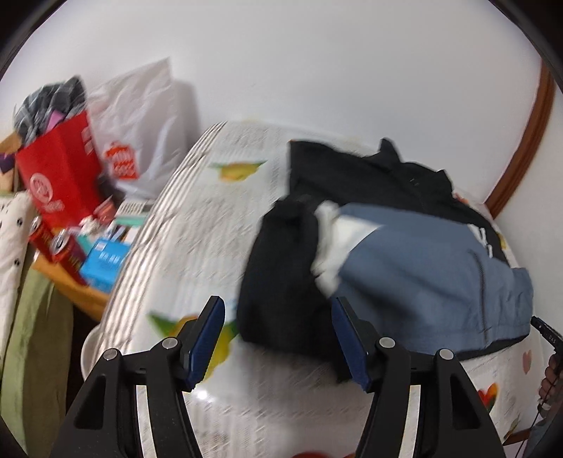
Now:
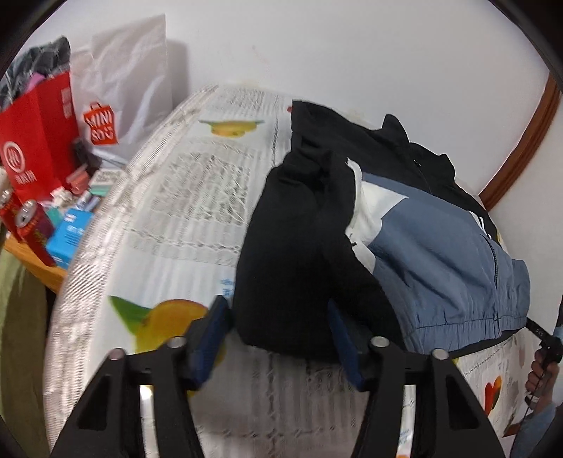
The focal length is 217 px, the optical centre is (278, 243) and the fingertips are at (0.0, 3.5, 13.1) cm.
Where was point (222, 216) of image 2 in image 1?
[231, 251]
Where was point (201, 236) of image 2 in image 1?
[214, 267]
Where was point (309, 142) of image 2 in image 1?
[303, 179]
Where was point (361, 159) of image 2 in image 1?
[354, 190]
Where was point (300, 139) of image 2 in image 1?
[296, 178]
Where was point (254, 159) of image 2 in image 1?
[257, 198]
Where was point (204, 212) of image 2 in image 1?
[216, 248]
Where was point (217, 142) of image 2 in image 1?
[226, 185]
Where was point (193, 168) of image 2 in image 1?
[206, 211]
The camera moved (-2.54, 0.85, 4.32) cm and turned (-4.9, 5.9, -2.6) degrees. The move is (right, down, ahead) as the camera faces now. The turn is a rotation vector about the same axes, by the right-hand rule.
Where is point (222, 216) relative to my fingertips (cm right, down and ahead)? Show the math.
Same point in image 1: (231, 251)
Lens distortion: small
With the camera's turn undone = (231, 251) rotated by (4.9, -5.9, 2.6) degrees = (207, 230)
Disparity in x = 207 - 222 = -15 px
Pixels from centre = 207 - 278 = -71 px
Depth = (focal length · move right - pixels from centre · move ahead) / disparity = (217 · (-2.54) - (-71) · 4.32) / (-15) = (-551.18 - (-306.72)) / (-15) = -244.46 / (-15) = 16.3 cm
Right of the camera = (x - centre x) · depth / focal length = (222 - 278) · 16.3 / 217 = -4.2 cm
Down from the camera = (y - centre y) · depth / focal length = (216 - 243) · 16.3 / 217 = -2.0 cm
From the fingertips = (right, down, depth) - fingertips = (-4.2, -2.0, 16.3) - (0.0, 3.5, 13.1) = (-4.2, -5.5, 3.2) cm
Is that point where the fingertips would close? no
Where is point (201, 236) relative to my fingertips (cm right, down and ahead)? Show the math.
Same point in image 1: (214, 267)
Lens distortion: small
With the camera's turn undone = (214, 267) rotated by (4.9, -5.9, 2.6) degrees = (189, 245)
Disparity in x = 189 - 201 = -12 px
Pixels from centre = 189 - 278 = -89 px
Depth = (focal length · move right - pixels from centre · move ahead) / disparity = (217 · (-2.54) - (-89) · 4.32) / (-12) = (-551.18 - (-384.48)) / (-12) = -166.7 / (-12) = 13.9 cm
Right of the camera ≈ -5.2 cm
Down from the camera ≈ -0.5 cm
From the fingertips = (right, down, depth) - fingertips = (-5.2, -0.5, 13.9) - (0.0, 3.5, 13.1) = (-5.2, -4.0, 0.8) cm
Is that point where the fingertips would close? no
